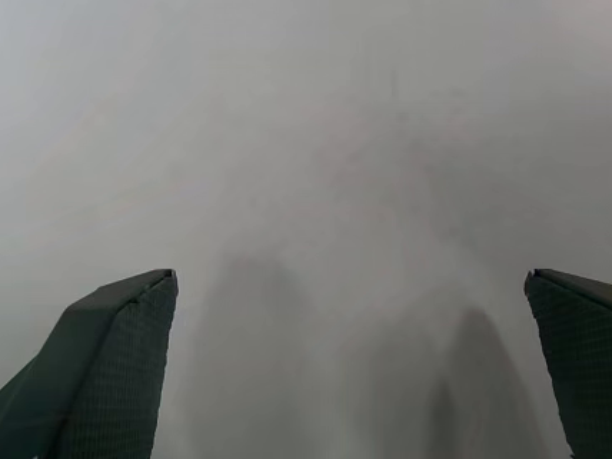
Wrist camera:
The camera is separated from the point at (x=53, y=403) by 6.0 centimetres.
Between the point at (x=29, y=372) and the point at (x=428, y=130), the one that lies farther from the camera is the point at (x=428, y=130).
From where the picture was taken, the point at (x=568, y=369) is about 8.7 centimetres away.
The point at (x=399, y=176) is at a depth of 12.9 centimetres.
